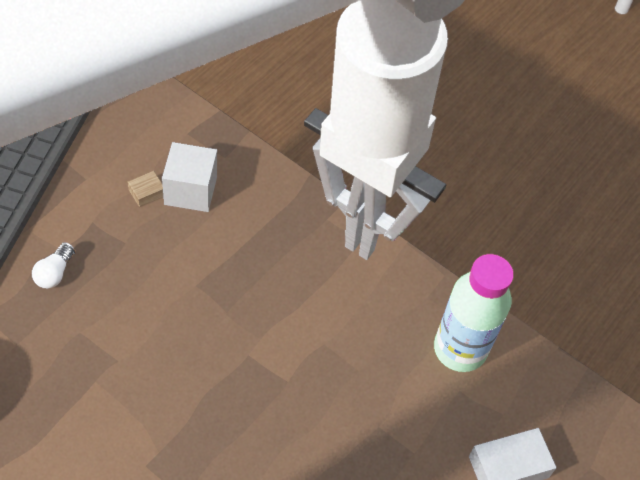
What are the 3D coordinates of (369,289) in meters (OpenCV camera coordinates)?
(0.042, 0.042, 0.887)

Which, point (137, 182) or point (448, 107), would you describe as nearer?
point (137, 182)

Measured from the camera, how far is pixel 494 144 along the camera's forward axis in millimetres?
2002

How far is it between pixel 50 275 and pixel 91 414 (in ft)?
0.393

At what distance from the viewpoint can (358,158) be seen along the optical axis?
1.935ft

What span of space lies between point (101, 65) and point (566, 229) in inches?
64.97

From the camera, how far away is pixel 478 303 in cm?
77.3

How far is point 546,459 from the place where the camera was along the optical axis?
79.3 centimetres

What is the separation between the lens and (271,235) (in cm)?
90.8

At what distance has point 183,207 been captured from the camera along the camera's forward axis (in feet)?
3.005

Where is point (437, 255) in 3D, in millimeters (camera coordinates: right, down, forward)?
(207, 27, 1857)

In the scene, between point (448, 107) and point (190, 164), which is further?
point (448, 107)

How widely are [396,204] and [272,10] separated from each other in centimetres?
152.8

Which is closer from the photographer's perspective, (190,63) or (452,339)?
(190,63)

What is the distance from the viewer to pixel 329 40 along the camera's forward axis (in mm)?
2114

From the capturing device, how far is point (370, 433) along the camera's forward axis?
81.7cm

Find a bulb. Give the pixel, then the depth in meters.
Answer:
(53, 267), 0.849 meters

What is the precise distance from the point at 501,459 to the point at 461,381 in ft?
0.260
